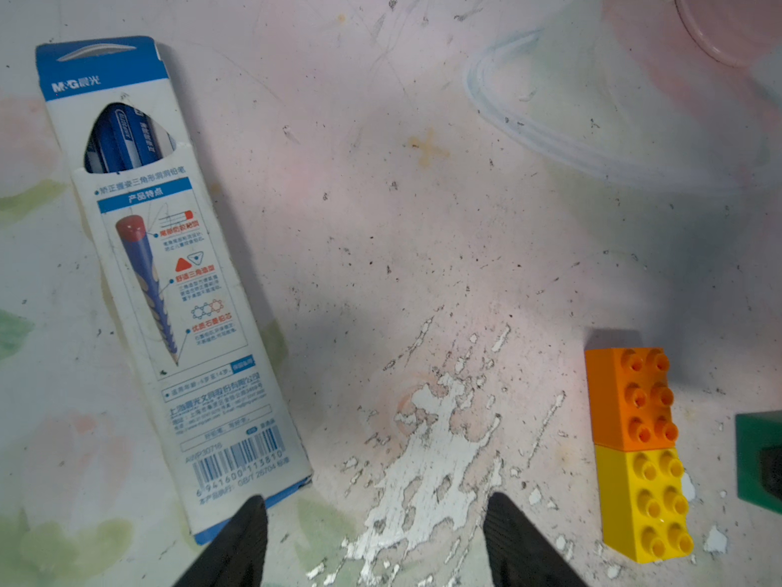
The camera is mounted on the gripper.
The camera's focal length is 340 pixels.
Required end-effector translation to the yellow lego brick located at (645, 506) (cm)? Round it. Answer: That's 13 centimetres right, 6 centimetres down and 4 centimetres forward.
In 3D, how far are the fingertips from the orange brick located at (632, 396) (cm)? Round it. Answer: I'd put it at 15 centimetres.
